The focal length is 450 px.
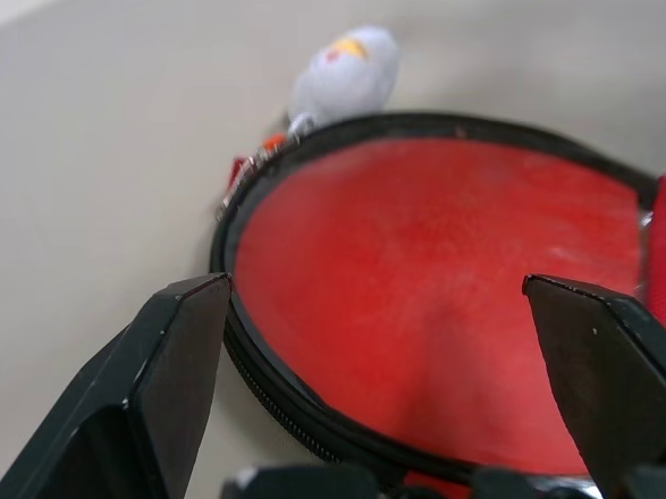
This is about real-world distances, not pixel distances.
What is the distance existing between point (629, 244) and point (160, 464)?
16.5 cm

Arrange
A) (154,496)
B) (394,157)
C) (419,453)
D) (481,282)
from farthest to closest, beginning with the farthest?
1. (394,157)
2. (481,282)
3. (419,453)
4. (154,496)

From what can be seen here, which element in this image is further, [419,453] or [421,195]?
[421,195]

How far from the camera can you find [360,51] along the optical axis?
234 mm

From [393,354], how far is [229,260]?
70 millimetres

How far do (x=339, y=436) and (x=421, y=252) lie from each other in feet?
0.235

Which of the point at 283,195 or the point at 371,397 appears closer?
the point at 371,397

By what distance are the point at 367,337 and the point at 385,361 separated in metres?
0.010

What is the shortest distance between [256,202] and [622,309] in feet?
0.449

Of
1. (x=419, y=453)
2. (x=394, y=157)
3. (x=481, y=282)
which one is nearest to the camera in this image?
(x=419, y=453)

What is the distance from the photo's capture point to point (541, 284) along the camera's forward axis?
96 millimetres

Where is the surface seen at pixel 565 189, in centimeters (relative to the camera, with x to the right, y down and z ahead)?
(9.8, -2.5, 18.7)

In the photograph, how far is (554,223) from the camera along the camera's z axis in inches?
6.58

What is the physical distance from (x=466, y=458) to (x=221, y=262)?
0.105m

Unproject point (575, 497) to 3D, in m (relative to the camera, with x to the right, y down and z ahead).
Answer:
(0.031, 0.032, 0.056)

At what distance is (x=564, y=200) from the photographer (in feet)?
0.600

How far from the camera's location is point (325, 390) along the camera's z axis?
0.123m

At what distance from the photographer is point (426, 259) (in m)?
0.156

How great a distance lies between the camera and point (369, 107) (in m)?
0.238

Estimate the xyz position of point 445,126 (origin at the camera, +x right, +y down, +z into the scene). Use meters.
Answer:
(0.055, -0.060, 0.218)

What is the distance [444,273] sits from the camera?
151 millimetres

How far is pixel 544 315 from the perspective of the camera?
0.306 feet

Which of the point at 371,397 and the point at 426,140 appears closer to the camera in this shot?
the point at 371,397
